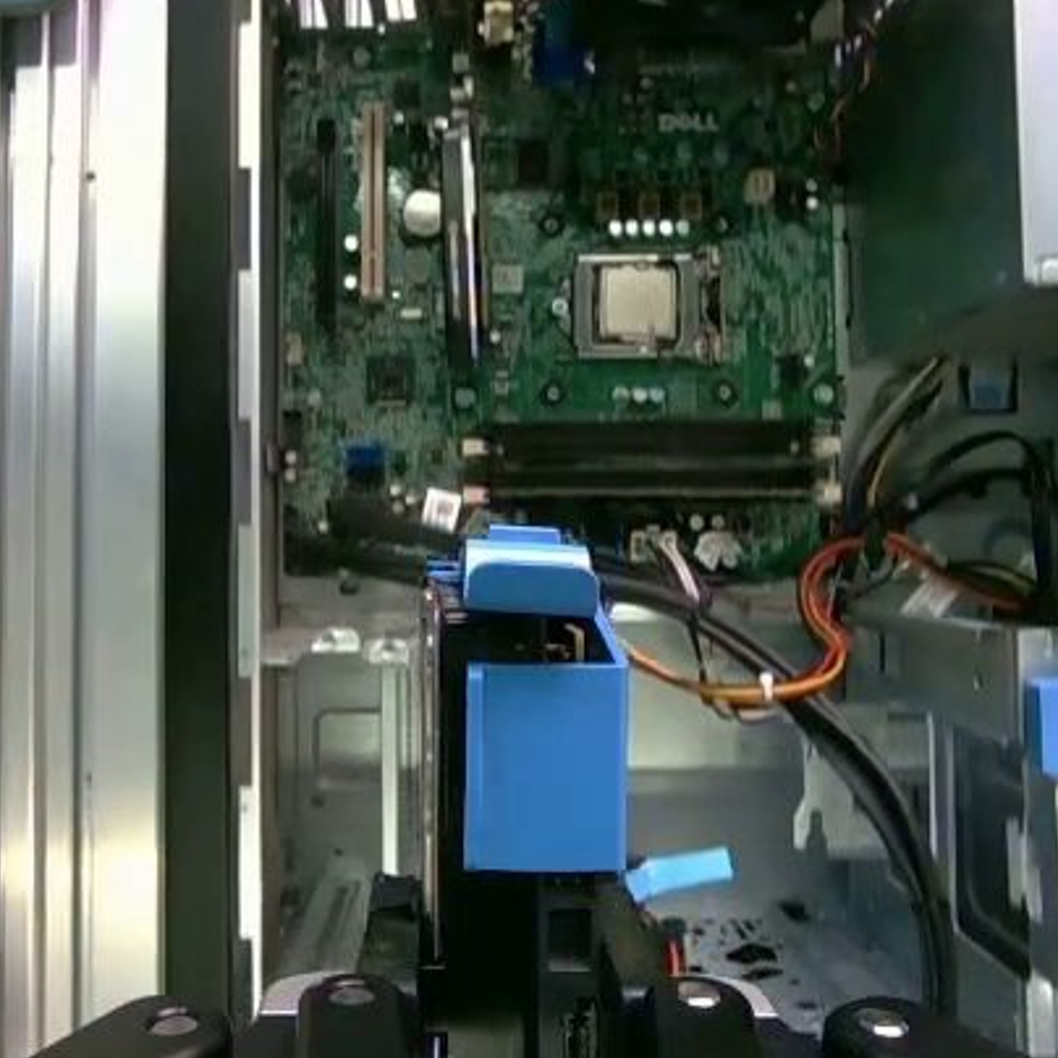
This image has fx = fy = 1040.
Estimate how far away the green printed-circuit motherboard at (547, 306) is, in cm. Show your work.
Actual size ≈ 24.5 cm
Edge pixels: (282, 290), (837, 324)
Size in pixels = √((837 - 282)² + (324 - 290)²) = 556 px
Distance = focal length × actual size / size in pixels = 1040 × 24.5 / 556 = 45.8 cm
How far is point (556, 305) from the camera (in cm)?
45.2
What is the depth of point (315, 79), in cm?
46.2
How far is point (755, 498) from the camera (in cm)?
44.2
